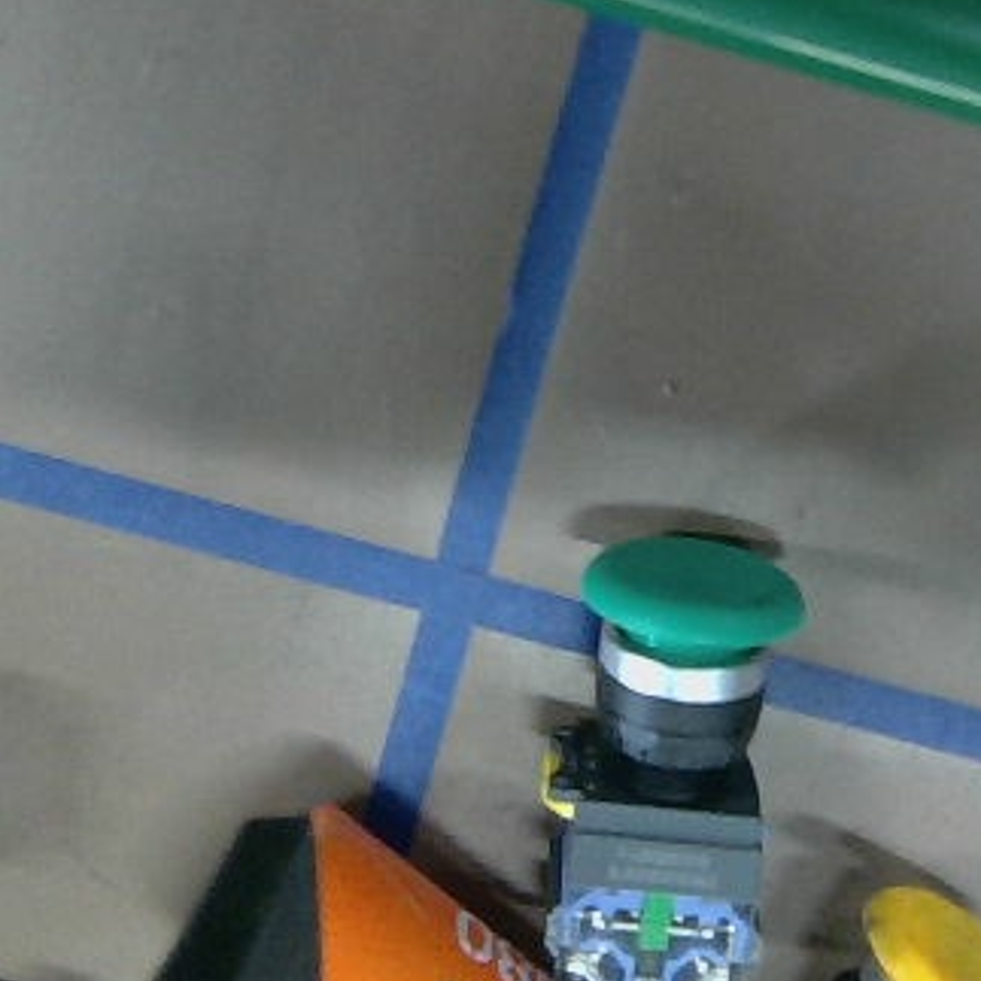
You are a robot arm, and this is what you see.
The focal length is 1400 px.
The span of the green-capped button @ column 693, row 599 along its longest direction is 3.6 cm.
Along the camera's viewing axis, the green-capped button @ column 693, row 599 is 23.1 cm out.
